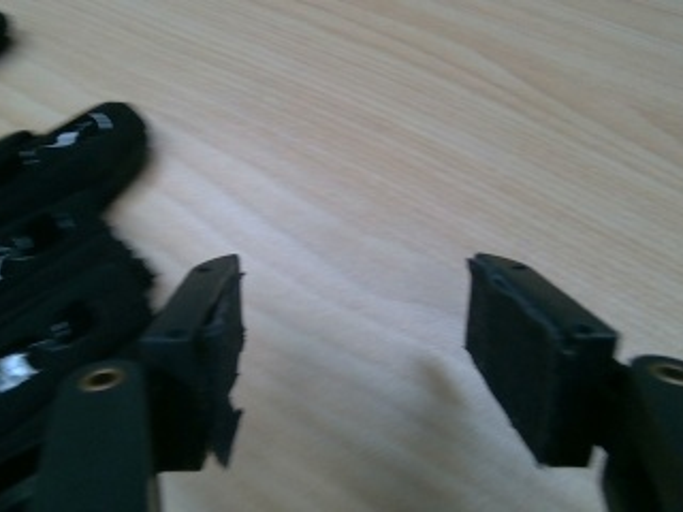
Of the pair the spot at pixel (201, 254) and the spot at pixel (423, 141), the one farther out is the spot at pixel (423, 141).
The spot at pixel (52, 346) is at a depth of 10.9 centimeters.
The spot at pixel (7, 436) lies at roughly 9.5 centimeters from the camera.
